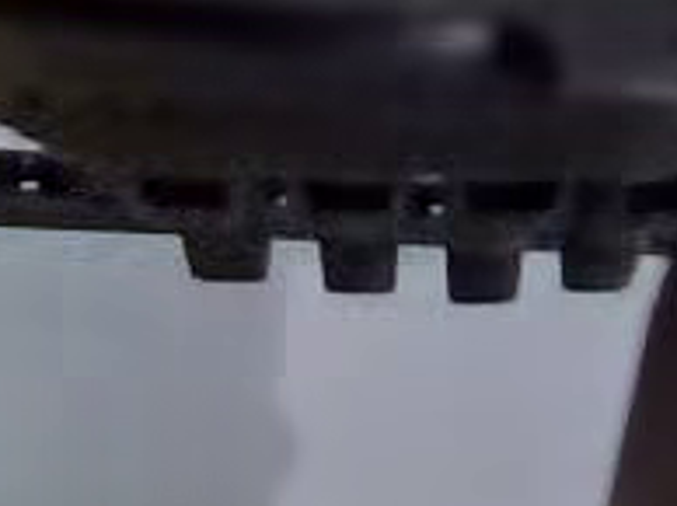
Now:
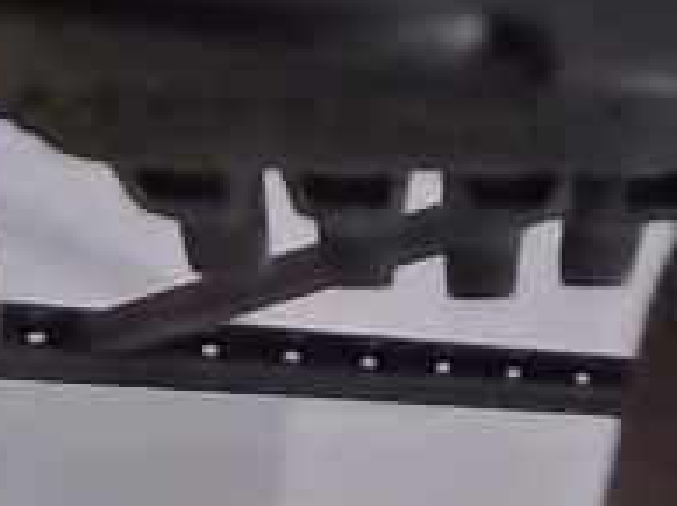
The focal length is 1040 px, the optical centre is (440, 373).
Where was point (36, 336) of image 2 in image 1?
[30, 184]
